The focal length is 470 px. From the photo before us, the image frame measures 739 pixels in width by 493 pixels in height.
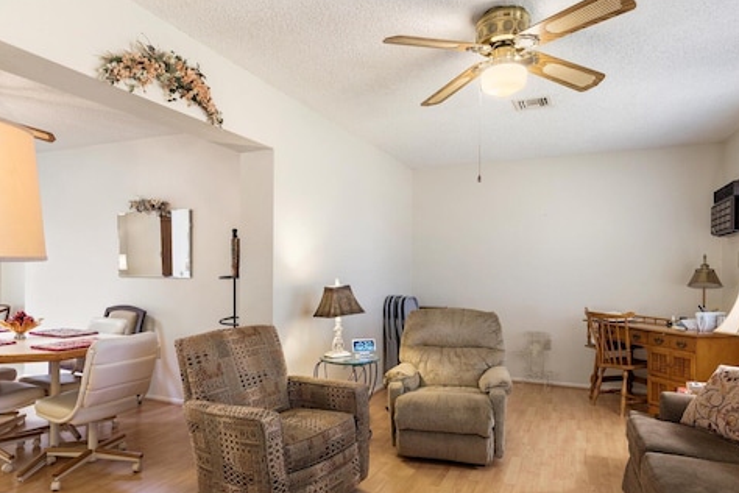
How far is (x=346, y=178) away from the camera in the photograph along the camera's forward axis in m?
4.56

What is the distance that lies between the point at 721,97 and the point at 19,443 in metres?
5.88

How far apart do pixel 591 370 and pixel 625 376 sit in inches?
35.9

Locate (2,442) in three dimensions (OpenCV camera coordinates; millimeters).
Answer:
(-2660, 1418, 3215)

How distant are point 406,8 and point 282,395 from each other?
88.9 inches

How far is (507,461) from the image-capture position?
3.22 metres

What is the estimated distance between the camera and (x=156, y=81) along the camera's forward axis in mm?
2502

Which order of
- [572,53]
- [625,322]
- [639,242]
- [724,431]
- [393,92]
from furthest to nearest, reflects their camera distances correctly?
[639,242], [625,322], [393,92], [572,53], [724,431]

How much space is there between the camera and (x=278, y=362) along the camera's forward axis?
2901 mm

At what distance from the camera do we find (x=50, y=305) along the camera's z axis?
17.0 feet

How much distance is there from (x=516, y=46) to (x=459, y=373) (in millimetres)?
2259

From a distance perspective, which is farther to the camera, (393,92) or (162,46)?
(393,92)

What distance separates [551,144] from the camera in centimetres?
507

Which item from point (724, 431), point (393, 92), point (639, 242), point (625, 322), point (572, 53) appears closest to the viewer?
point (724, 431)

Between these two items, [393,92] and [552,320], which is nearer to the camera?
[393,92]

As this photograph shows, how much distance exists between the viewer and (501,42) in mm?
2504

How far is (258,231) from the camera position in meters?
3.49

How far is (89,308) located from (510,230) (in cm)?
487

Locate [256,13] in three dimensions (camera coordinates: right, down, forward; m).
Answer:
(-0.59, -1.20, 2.51)

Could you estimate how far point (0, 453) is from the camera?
3021 mm

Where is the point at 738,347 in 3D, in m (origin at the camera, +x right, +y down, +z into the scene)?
(3.00, 0.83, 3.97)

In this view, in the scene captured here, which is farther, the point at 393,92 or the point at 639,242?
the point at 639,242

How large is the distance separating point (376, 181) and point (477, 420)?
9.57ft
